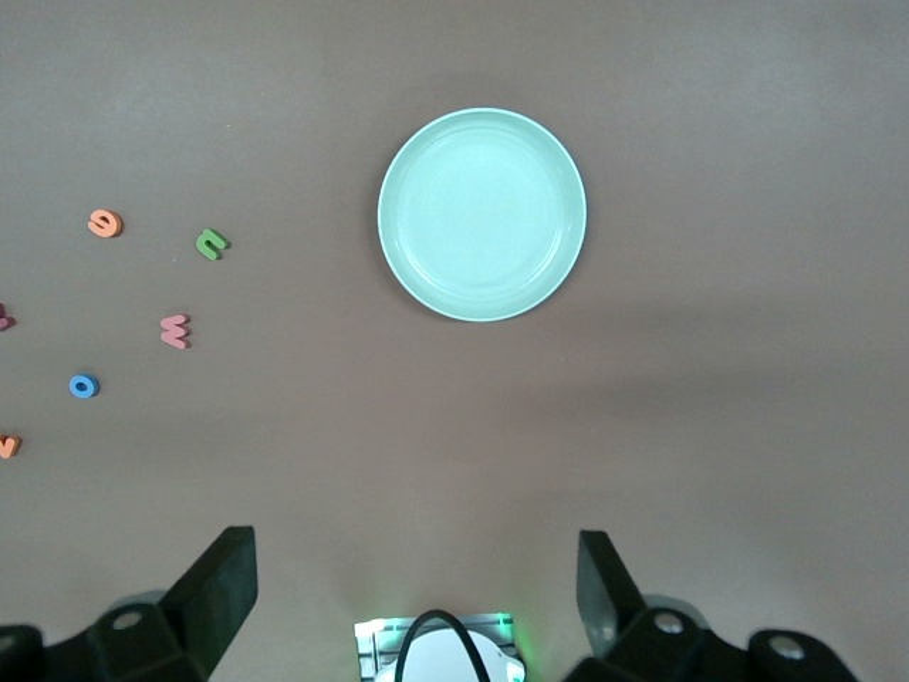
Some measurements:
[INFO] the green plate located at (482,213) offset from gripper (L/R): 4 cm to the right
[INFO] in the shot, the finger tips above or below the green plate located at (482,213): below
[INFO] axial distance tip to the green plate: 39 cm
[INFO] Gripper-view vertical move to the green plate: up
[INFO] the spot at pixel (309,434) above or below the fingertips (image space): above
